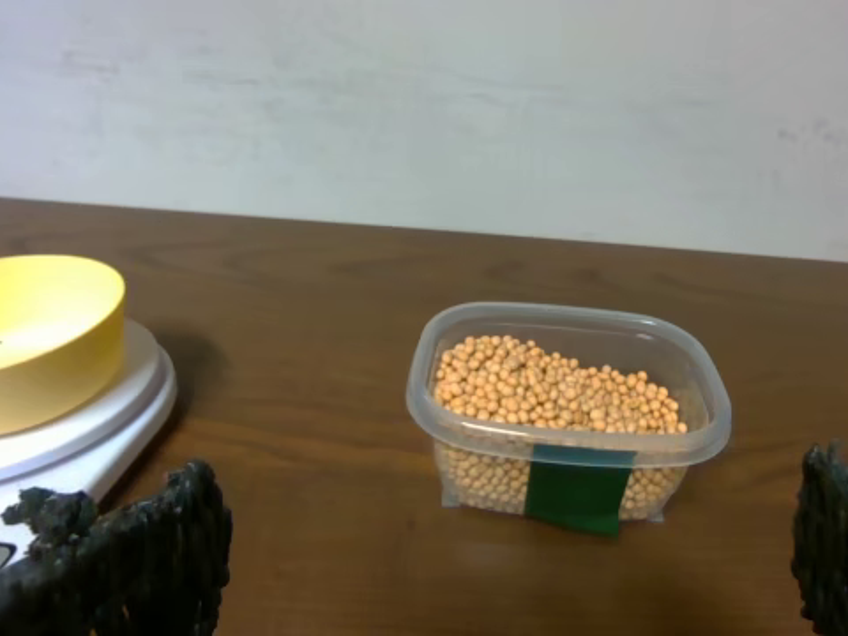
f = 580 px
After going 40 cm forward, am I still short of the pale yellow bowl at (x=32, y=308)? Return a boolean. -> False
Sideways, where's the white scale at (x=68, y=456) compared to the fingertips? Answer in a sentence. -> The horizontal offset in the image from the tool tip to the white scale at (x=68, y=456) is 21.1 cm to the left.
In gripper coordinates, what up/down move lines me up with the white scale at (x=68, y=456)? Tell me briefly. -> Move 10.7 cm down.
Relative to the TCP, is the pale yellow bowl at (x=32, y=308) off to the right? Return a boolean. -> False
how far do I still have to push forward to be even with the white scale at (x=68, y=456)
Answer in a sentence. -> The along-axis distance from the fingertips to the white scale at (x=68, y=456) works out to 14.9 cm.
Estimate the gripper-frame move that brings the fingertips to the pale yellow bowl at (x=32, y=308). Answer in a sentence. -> Move 27.3 cm to the left, 6.2 cm down and 22.7 cm forward.
